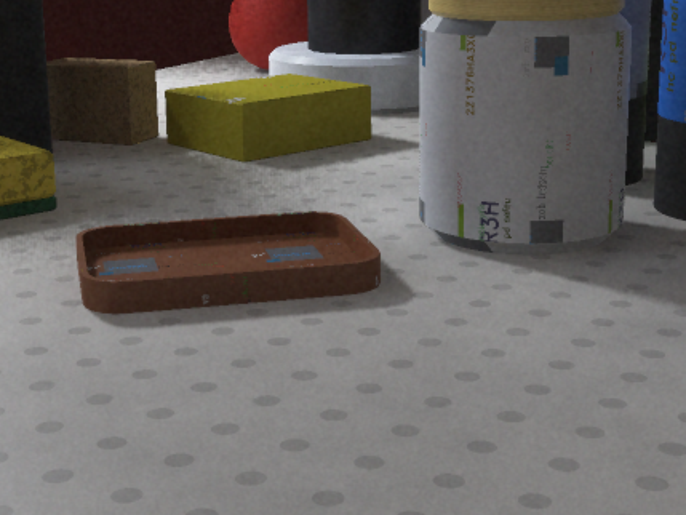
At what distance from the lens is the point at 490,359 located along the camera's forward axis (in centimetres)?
35.4

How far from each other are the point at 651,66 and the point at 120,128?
28.9 centimetres

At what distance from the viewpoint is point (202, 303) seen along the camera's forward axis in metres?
0.399

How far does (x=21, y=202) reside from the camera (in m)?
0.518

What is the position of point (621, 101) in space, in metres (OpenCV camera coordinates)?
(0.102, -0.057, 0.451)

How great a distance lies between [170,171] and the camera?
602 mm

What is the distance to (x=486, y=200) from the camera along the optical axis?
44.8 centimetres

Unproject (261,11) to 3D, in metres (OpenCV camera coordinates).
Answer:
(-0.062, -0.187, 0.919)

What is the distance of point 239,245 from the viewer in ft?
1.509

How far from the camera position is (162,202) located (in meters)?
0.541

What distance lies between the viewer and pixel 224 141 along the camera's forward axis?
2.067ft

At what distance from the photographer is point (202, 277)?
39.7cm

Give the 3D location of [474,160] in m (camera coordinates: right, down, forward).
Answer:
(0.048, -0.035, 0.446)
